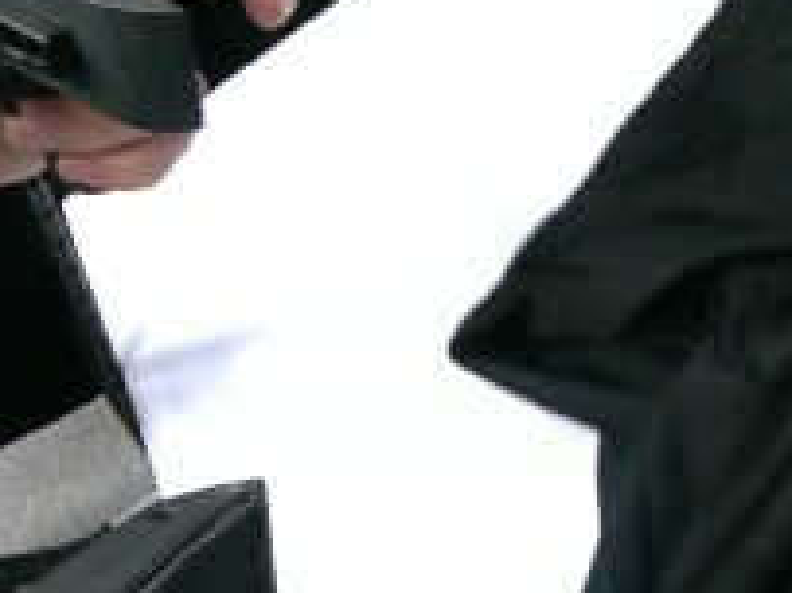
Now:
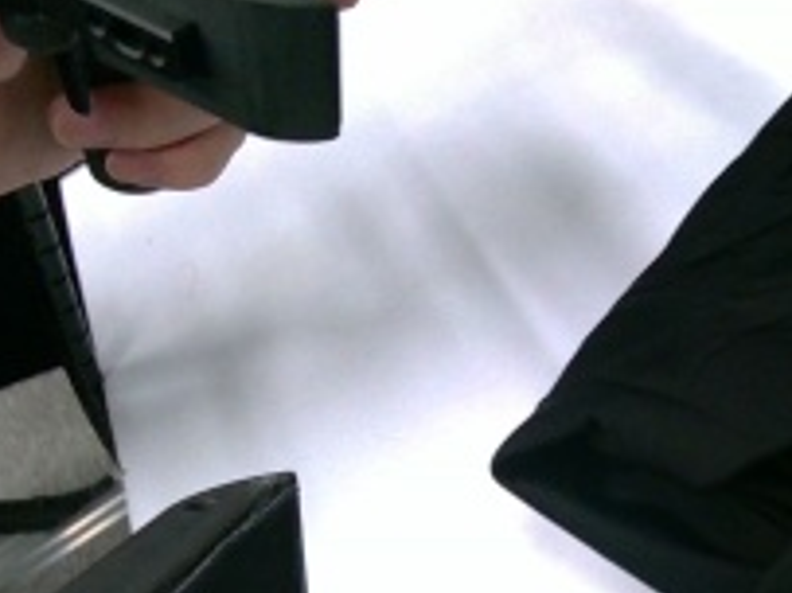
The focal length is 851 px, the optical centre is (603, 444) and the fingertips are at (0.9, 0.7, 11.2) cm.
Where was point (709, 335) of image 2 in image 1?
[616, 228]
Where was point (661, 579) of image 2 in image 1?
[589, 415]
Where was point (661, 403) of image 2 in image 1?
[577, 278]
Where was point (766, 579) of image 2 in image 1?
[665, 396]
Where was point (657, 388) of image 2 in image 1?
[573, 263]
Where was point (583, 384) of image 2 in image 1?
[516, 276]
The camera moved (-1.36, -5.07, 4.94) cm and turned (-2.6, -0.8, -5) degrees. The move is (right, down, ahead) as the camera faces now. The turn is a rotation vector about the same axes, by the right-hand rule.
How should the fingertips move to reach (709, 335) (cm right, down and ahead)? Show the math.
In image 1: (616, 228)
Lens distortion: small
Corrected for the turn = (616, 228) rotated by (2.6, 0.8, 5) degrees = (649, 189)
Parallax in y = 189 - 335 = -146 px
Pixels from centre = 189 - 444 = -255 px
Depth = (focal length * move down - pixels from centre * move ahead) / parallax = (851 * (-5.07) - (-255) * 4.94) / (-146) = (-4314.57 - (-1259.7)) / (-146) = -3054.87 / (-146) = 20.9 cm
Right of the camera = (x - centre x) * depth / focal length = (709 - 603) * 20.9 / 851 = 2.6 cm
Down from the camera = (y - centre y) * depth / focal length = (335 - 444) * 20.9 / 851 = -2.7 cm
Offset = (right, down, depth) - fingertips = (2.6, -2.7, 20.9) - (0.9, 0.7, 11.2) = (1.7, -3.4, 9.7) cm
Between the fingers? no
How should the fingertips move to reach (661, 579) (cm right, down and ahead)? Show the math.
In image 1: (589, 415)
Lens distortion: small
Corrected for the turn = (589, 415) rotated by (2.6, 0.8, 5) degrees = (605, 376)
Parallax in y = 376 - 579 = -203 px
Pixels from centre = 376 - 444 = -68 px
Depth = (focal length * move down - pixels from centre * move ahead) / parallax = (851 * (-5.07) - (-68) * 4.94) / (-203) = (-4314.57 - (-335.92)) / (-203) = -3978.65 / (-203) = 19.6 cm
Right of the camera = (x - centre x) * depth / focal length = (661 - 603) * 19.6 / 851 = 1.3 cm
Down from the camera = (y - centre y) * depth / focal length = (579 - 444) * 19.6 / 851 = 3.1 cm
Offset = (right, down, depth) - fingertips = (1.3, 3.1, 19.6) - (0.9, 0.7, 11.2) = (0.4, 2.4, 8.4) cm
Between the fingers? no
